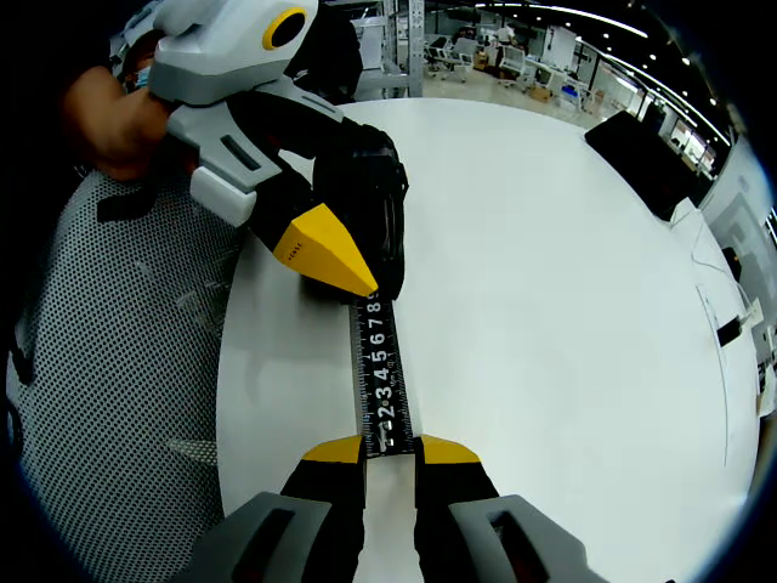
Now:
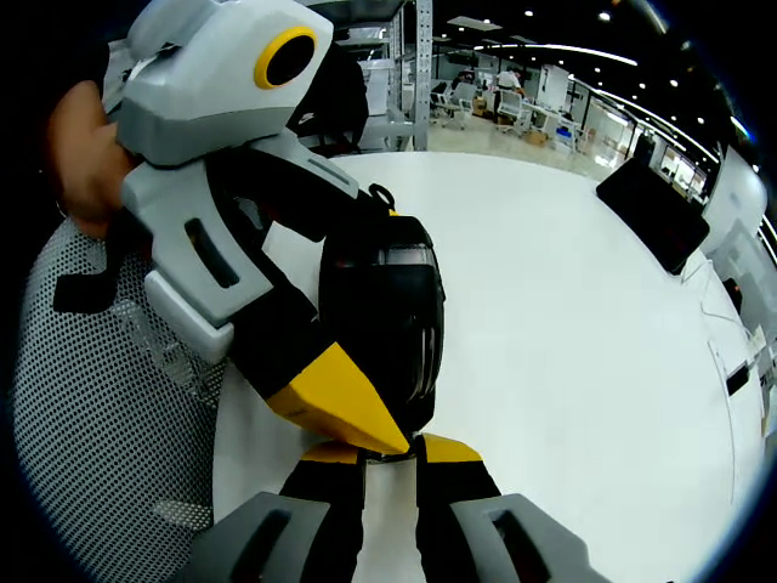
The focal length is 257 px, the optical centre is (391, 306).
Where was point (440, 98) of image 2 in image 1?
[439, 53]
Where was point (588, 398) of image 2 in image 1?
[560, 296]
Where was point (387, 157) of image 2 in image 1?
[380, 104]
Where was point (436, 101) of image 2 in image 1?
[435, 55]
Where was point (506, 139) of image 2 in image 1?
[509, 93]
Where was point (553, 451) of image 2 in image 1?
[525, 334]
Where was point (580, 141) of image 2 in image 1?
[587, 101]
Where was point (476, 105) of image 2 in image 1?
[477, 59]
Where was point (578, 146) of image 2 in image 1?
[584, 105]
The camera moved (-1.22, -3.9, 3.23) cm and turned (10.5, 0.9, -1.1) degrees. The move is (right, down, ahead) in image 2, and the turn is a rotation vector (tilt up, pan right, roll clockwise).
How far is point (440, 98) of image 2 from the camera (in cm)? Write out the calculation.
Match in image 1: (439, 53)
Lens distortion: too large to triangulate
Estimated depth ≈ 229.0 cm
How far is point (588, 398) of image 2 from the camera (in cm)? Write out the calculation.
Match in image 1: (560, 296)
Lens distortion: too large to triangulate
Estimated depth ≈ 13.0 cm
